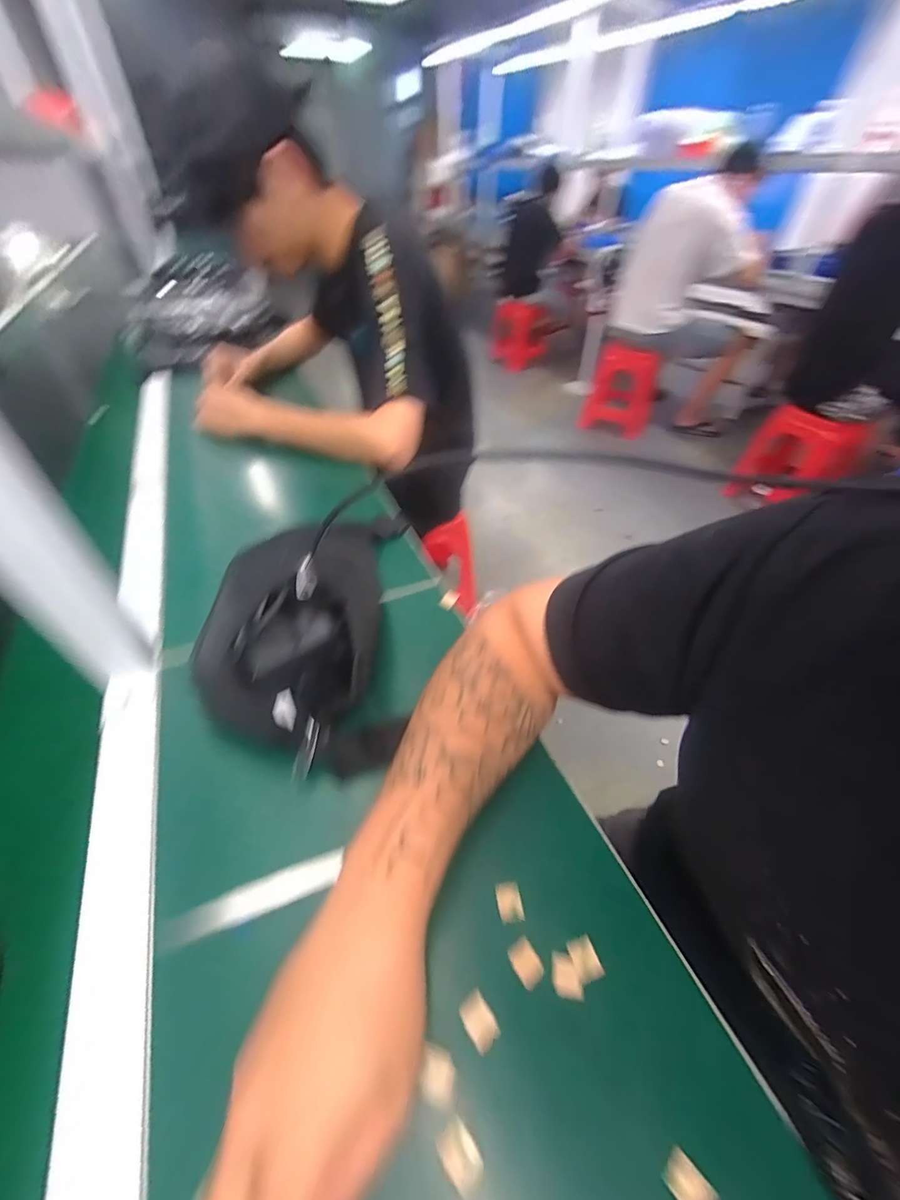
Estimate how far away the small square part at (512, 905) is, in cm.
28.8
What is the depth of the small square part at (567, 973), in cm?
26.2
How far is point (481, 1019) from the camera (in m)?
0.245
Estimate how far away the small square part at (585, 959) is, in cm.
26.9
